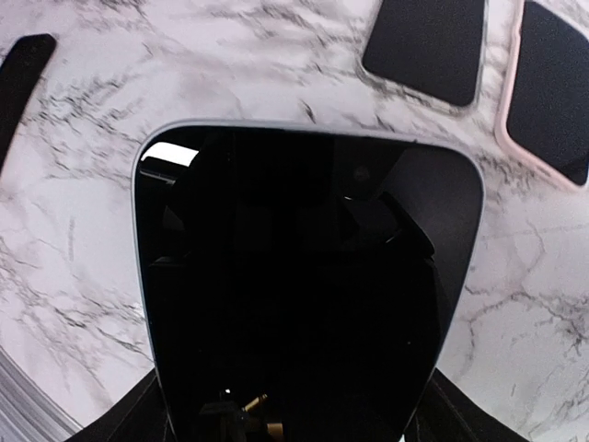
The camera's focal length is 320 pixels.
How far is point (497, 144) from where the picture was taken (cm)? Answer: about 15.5 cm
Can you tell how far the phone at (304, 277) is from the camera (cm)? Answer: about 6.7 cm
Estimate the camera's range to point (45, 241). (in cm) Answer: about 17.5 cm
Which sits in front relative to the camera, point (329, 149) or point (446, 93)? Answer: point (329, 149)
